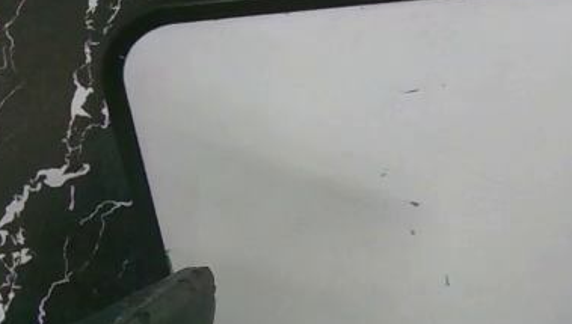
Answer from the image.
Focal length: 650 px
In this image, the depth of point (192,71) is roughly 7in.
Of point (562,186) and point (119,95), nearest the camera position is point (119,95).
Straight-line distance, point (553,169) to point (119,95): 6in.
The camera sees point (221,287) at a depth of 9in.
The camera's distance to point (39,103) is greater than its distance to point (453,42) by 6in.
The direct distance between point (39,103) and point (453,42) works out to 9in.
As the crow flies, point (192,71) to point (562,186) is 6in.
